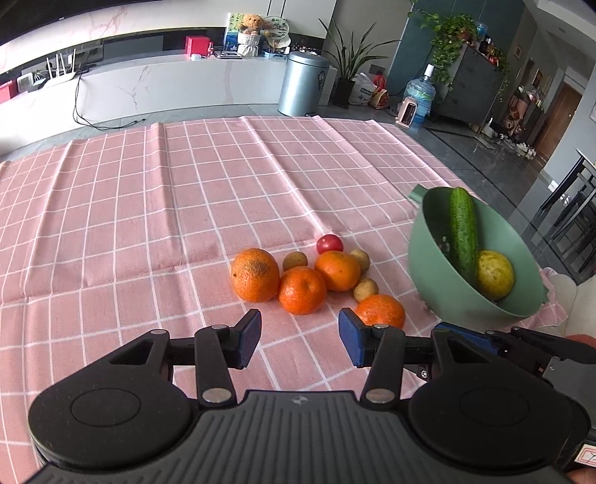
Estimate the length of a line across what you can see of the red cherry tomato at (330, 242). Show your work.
Real size ≈ 2.7 cm
Edge pixels: (316, 245), (341, 241)
Size in pixels = √((341 − 316)² + (245 − 241)²) = 25 px
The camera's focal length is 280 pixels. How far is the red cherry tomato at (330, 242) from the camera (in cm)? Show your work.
Depth = focal length × real size / size in pixels = 280 × 2.7 / 25 = 30.2 cm
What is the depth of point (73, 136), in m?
1.053
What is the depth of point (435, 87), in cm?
219.0
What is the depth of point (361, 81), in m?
1.899
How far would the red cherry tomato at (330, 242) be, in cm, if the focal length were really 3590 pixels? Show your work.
Depth = focal length × real size / size in pixels = 3590 × 2.7 / 25 = 387.7 cm
